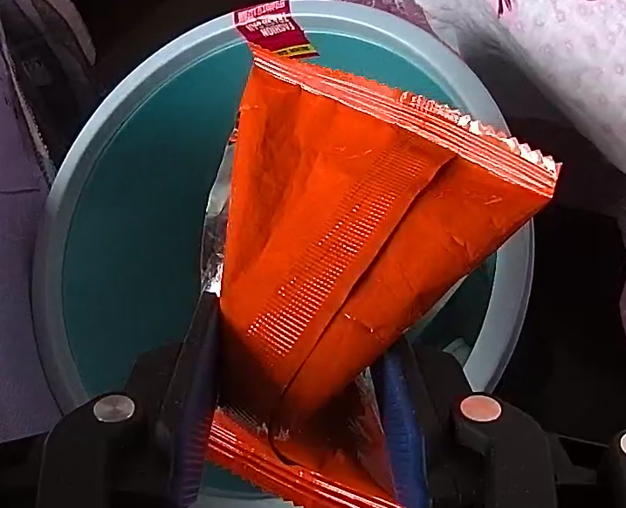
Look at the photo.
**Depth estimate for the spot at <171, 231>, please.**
33.0 cm.

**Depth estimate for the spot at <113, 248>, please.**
29.3 cm.

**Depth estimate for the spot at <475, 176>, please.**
10.5 cm.

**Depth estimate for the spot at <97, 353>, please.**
25.9 cm.

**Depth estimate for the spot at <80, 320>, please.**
26.0 cm.

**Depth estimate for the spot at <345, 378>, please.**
10.4 cm.

